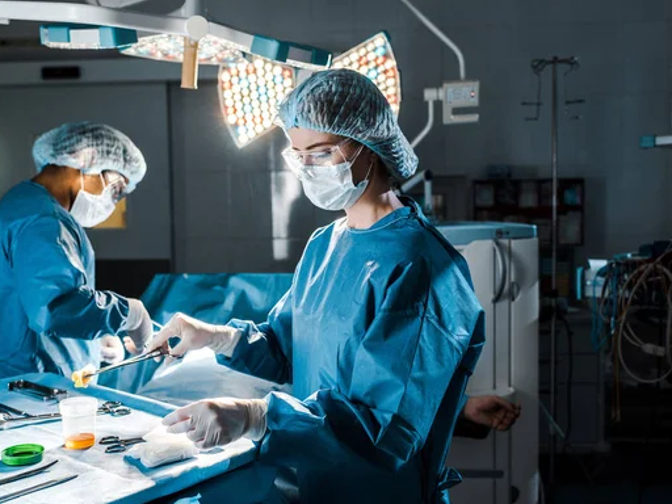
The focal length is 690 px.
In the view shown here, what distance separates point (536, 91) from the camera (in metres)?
4.03

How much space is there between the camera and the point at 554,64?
3.66 metres

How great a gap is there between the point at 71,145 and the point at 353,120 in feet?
3.93

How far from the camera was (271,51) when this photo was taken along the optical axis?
69.1 inches

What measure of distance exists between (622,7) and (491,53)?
2.52ft

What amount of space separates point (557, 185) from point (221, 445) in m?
3.08

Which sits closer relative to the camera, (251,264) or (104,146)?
(104,146)

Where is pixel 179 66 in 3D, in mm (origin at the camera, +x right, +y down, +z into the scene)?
(-892, -1056, 3898)

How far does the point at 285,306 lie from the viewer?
1.70 metres

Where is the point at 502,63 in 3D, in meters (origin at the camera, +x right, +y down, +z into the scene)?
(0.97, -1.10, 4.02)

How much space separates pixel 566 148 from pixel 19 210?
3069 millimetres

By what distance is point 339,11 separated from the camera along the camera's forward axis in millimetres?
4044

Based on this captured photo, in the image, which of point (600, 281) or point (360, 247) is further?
point (600, 281)

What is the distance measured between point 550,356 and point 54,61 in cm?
330

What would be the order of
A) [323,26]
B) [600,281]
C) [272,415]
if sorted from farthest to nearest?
[323,26], [600,281], [272,415]

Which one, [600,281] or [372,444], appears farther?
[600,281]

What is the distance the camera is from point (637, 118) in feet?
13.0

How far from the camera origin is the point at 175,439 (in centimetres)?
127

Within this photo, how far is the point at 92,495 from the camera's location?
1104 mm

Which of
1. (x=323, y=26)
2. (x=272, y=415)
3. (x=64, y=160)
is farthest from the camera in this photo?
(x=323, y=26)

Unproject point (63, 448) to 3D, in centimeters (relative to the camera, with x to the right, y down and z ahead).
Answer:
(-53, 38, 132)

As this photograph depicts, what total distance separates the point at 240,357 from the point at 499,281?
1.07m

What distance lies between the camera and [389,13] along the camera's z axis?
4.01m
